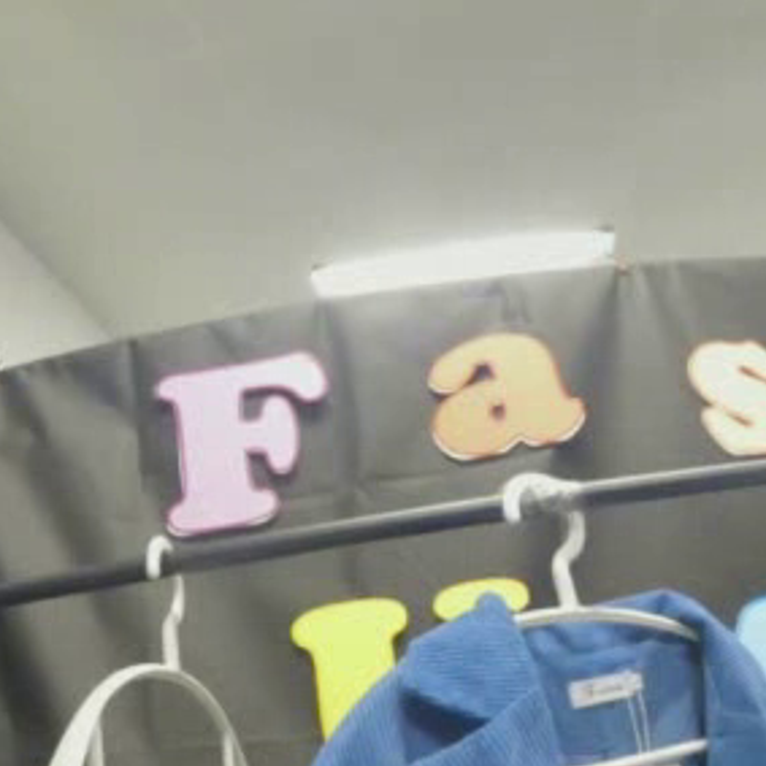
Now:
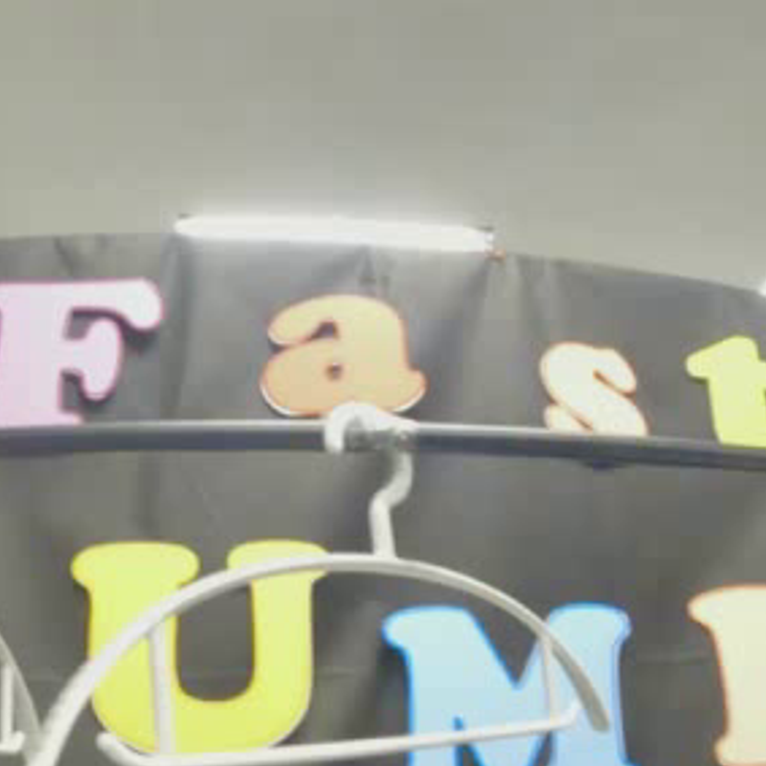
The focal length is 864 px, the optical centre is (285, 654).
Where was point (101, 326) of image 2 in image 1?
[273, 403]
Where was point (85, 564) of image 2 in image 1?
[303, 628]
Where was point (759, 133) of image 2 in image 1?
out of view
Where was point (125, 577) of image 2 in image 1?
[342, 636]
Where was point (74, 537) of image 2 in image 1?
[290, 606]
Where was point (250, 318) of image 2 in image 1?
[408, 370]
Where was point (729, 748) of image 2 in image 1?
out of view
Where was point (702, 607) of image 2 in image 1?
out of view
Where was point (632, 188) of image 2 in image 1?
[726, 169]
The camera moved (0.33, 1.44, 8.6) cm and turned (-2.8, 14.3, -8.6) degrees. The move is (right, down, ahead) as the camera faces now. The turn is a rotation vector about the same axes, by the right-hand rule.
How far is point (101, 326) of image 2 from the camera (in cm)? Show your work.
Same point in image 1: (273, 403)
Lens distortion: too large to triangulate
Depth ≈ 123.1 cm
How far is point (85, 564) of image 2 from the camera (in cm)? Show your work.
Same point in image 1: (303, 628)
Lens distortion: too large to triangulate
Depth ≈ 111.2 cm
